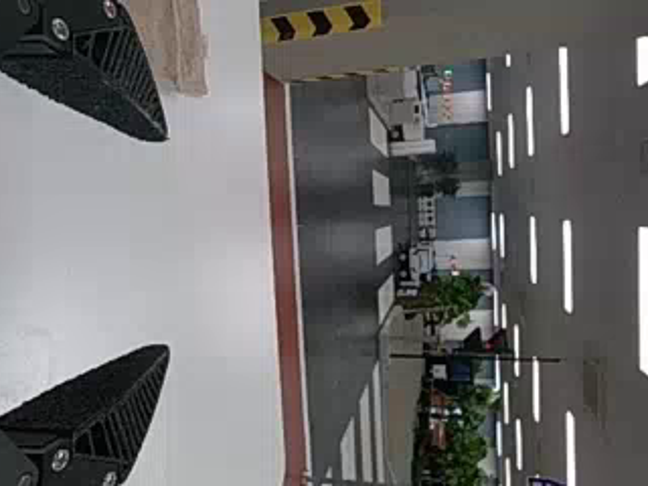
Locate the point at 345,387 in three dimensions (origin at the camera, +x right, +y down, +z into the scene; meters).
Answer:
(0.219, 1.482, 4.493)

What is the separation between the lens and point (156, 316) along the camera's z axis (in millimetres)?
406

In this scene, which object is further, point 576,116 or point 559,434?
point 559,434

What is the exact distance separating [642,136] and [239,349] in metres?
4.230

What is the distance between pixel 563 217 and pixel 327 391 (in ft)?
14.456

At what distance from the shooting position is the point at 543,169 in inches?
284.08

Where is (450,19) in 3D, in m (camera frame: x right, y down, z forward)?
(0.615, -1.088, 2.100)

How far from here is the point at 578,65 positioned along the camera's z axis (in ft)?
16.946

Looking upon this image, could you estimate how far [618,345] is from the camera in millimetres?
4259

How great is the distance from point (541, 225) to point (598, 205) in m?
2.873

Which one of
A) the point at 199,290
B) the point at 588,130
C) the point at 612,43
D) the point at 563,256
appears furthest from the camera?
the point at 563,256

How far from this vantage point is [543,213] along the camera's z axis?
732.8 cm

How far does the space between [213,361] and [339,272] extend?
156.94 inches

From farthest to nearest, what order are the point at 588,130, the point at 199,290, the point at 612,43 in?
1. the point at 588,130
2. the point at 612,43
3. the point at 199,290

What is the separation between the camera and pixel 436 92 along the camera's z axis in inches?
406.17

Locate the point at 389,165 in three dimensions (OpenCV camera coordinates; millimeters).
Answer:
(1299, -1534, 8621)

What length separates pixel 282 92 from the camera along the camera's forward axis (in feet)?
10.137

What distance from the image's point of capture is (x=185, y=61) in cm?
44.5

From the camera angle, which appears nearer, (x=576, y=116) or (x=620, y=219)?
(x=620, y=219)

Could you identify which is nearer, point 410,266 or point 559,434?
point 559,434

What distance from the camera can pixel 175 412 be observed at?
423mm

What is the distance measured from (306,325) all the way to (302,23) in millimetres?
2114

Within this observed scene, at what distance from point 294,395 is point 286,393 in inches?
6.25
